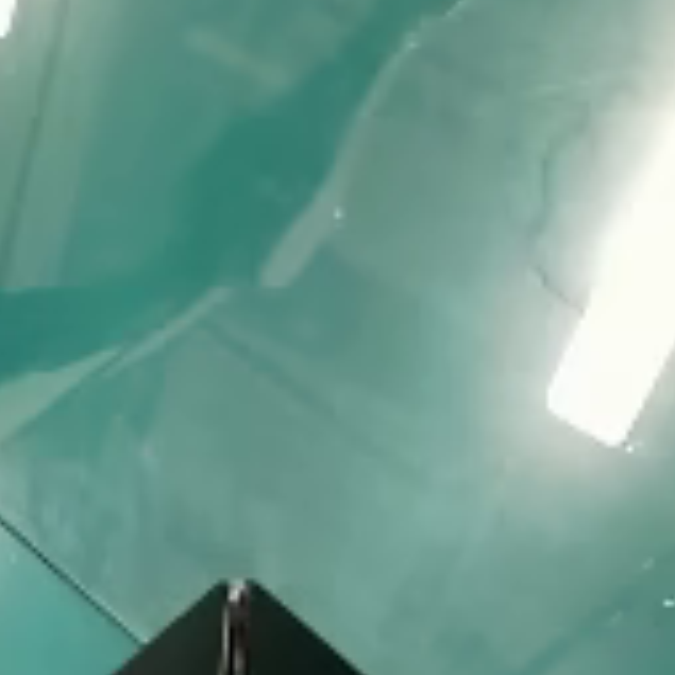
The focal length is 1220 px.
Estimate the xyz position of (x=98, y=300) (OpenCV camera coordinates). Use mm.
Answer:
(-91, -15, 460)

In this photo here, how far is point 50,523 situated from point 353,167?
0.209 metres

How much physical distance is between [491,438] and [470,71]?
106mm

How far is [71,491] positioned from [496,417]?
0.195 m

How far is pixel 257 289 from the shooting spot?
1.363 ft

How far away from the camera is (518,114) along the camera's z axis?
0.355 meters

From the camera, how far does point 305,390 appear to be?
1.345 feet

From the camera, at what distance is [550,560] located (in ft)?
1.208

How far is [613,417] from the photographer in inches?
13.84

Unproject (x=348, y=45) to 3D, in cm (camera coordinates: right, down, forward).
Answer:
(0.3, -8.8, 38.2)

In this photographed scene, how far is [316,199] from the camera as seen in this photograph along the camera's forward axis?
1.302 feet

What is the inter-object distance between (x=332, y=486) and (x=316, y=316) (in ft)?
0.188

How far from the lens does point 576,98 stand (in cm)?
34.6

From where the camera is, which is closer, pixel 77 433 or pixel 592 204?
pixel 592 204

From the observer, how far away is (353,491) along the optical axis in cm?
40.4

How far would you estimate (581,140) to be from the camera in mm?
347

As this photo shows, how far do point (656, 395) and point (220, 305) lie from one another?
15.3cm

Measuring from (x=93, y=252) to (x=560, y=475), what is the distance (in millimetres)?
197

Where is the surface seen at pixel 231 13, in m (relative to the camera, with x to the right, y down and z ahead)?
(-0.035, -0.106, 0.407)
